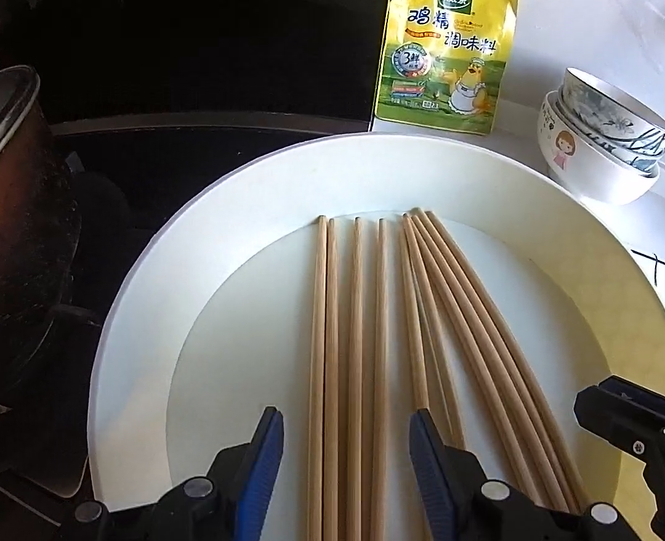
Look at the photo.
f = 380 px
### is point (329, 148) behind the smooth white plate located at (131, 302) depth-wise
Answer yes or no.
yes

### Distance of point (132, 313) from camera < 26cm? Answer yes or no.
yes

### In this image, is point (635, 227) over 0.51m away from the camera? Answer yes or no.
no

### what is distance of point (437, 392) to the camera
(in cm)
17.6

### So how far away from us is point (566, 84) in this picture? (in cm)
25.7

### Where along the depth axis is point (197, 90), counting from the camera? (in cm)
32.5

